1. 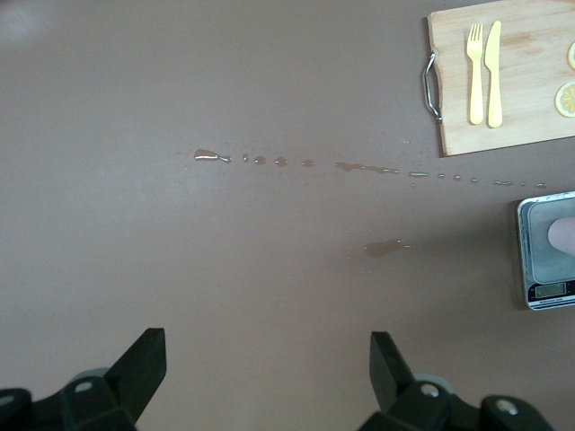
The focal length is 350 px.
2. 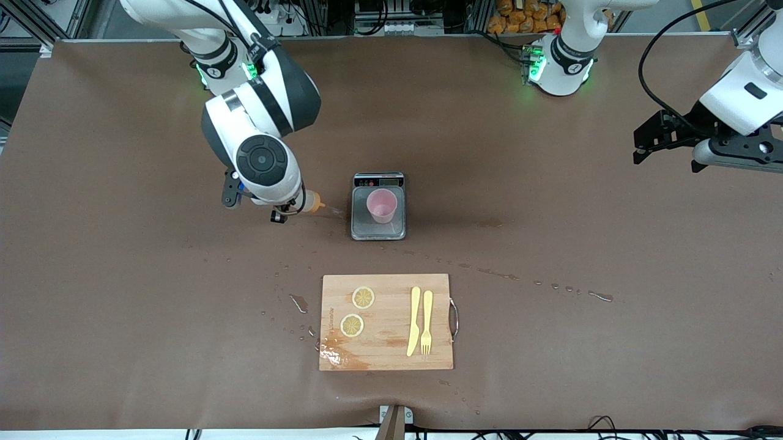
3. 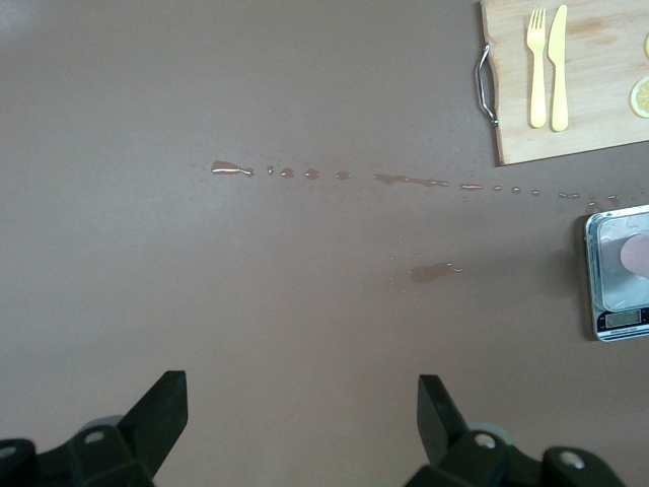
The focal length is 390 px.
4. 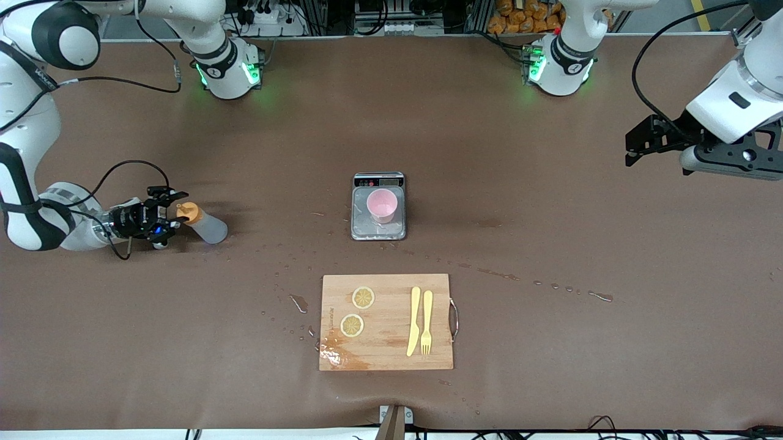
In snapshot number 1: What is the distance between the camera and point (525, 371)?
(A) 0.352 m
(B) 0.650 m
B
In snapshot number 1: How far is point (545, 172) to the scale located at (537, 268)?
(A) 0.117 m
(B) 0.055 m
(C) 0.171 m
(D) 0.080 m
C
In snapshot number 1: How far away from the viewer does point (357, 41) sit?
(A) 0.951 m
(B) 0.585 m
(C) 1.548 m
B
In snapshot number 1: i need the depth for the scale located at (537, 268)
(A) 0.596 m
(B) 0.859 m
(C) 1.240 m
A
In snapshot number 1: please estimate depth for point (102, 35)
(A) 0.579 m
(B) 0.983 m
A
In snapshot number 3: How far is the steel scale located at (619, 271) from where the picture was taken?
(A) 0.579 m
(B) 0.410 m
A
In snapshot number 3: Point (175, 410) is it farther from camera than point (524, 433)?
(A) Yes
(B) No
B
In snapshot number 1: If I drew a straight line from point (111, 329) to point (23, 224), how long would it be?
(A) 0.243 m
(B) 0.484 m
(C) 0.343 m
A
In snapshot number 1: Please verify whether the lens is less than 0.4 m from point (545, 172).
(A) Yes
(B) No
B
